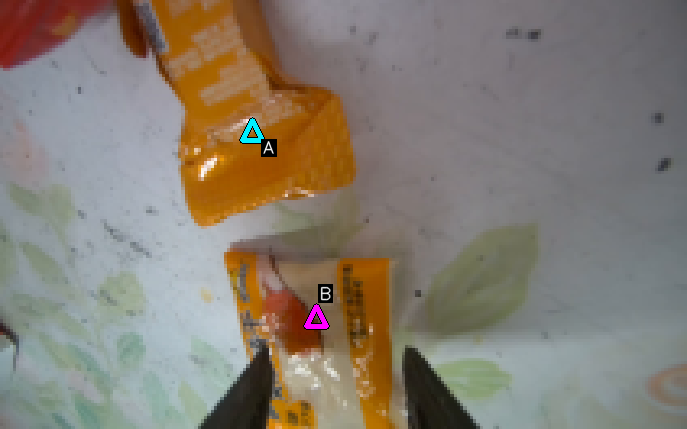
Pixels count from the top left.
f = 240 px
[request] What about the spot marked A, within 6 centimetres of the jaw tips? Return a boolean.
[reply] False
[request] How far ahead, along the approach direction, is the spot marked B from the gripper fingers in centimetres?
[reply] 0.7
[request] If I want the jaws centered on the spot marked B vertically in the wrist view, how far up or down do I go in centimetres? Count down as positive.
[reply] -1.6
